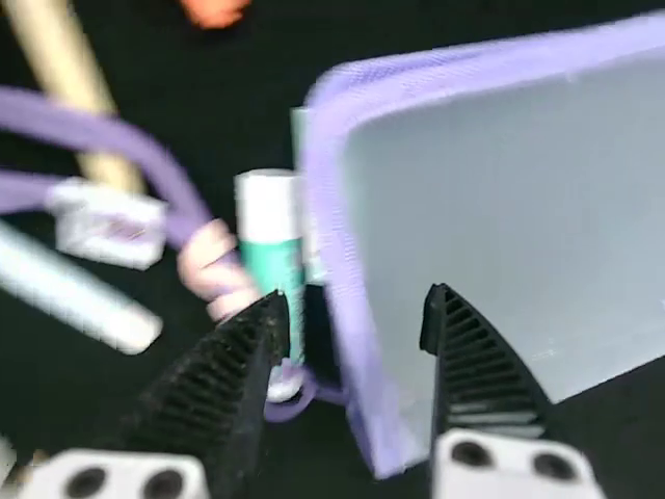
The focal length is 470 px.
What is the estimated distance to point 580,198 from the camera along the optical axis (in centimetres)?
19.6

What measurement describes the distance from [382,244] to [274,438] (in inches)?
3.71

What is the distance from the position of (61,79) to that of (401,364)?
0.164m

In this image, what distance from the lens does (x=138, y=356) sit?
0.178 m

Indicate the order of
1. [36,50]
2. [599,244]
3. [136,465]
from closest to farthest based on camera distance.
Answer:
1. [136,465]
2. [36,50]
3. [599,244]

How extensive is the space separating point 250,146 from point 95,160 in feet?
0.165

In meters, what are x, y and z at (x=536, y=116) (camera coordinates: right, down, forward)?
(0.080, -0.049, 0.181)

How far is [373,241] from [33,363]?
13.2 centimetres

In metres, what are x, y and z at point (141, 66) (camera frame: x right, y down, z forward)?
(-0.058, -0.057, 0.150)

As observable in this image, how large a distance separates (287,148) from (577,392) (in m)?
0.181

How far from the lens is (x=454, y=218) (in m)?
0.187

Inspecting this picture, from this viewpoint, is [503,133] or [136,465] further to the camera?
[503,133]

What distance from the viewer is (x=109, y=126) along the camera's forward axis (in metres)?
0.151

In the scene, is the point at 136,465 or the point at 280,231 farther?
the point at 280,231

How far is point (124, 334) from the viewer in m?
0.174

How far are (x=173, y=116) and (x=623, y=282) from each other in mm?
203

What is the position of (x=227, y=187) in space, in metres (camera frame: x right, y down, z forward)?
(-0.035, -0.020, 0.166)

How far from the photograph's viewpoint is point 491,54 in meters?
0.168

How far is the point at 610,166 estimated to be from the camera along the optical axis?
19.4 centimetres

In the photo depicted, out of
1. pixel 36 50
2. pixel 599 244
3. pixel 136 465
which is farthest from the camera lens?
pixel 599 244

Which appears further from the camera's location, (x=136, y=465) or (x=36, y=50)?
(x=36, y=50)

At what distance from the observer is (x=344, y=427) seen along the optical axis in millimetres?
208

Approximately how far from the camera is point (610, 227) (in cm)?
20.3
